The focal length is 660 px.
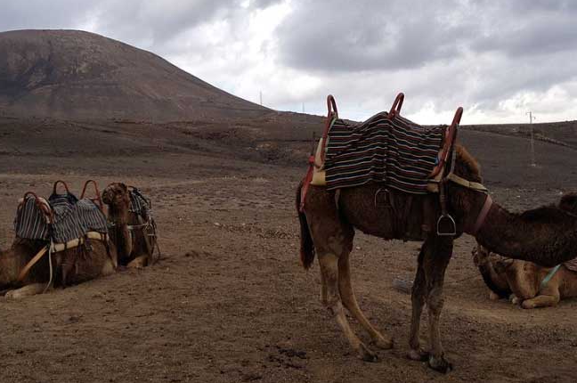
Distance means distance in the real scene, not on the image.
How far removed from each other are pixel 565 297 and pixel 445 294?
64.3 inches

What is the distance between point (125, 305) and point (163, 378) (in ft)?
7.81

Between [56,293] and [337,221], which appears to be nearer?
[337,221]

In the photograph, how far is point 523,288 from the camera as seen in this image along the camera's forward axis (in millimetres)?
8775

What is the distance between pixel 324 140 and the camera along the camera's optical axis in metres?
6.24

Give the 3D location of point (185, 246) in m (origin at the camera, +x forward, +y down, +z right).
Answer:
(11.44, 0.96, -1.80)

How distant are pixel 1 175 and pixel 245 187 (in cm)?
966

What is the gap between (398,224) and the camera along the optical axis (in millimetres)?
5846

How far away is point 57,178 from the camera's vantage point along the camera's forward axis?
2445cm

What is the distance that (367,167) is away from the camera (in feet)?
19.1

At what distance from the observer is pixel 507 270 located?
889 cm

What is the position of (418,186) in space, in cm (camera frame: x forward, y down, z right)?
(560, -4, 110)

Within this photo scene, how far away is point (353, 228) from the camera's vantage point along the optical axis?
6.41 meters

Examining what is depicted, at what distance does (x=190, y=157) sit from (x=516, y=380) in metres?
33.4

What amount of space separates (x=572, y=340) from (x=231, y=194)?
1486cm

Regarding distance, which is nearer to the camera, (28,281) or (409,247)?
(28,281)

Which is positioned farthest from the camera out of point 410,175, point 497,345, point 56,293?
point 56,293

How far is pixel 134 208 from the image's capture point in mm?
10338

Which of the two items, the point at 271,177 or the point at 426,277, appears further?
the point at 271,177

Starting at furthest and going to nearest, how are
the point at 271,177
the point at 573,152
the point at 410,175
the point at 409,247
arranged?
the point at 573,152
the point at 271,177
the point at 409,247
the point at 410,175

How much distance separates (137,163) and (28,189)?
45.0ft

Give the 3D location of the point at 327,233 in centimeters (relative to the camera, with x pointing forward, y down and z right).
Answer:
(616, 40, 36)

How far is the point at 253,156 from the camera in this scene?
44116 mm
